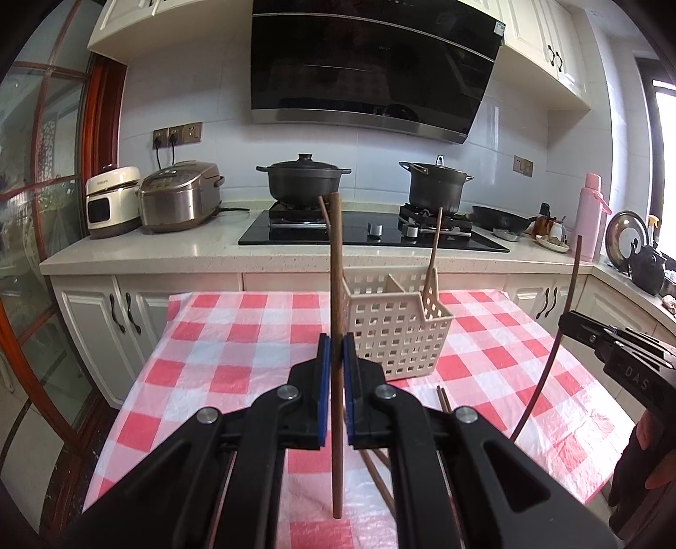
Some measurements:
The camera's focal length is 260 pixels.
| the spot at (180, 414) distance to camera | 25.8 cm |
| dist the spot at (217, 89) to the spot at (156, 224) | 66.0 cm |
| the spot at (401, 236) z distance from camera | 71.6 cm |
| the spot at (171, 133) depth estimate | 84.6 cm |
| depth at the spot at (402, 148) | 103.1 cm |
| measured distance the spot at (385, 125) to the spot at (402, 148) | 16.2 cm |
| the spot at (385, 125) observed depth | 90.4 cm |
| nearer of the spot at (217, 89) and the spot at (156, 224) | the spot at (156, 224) |
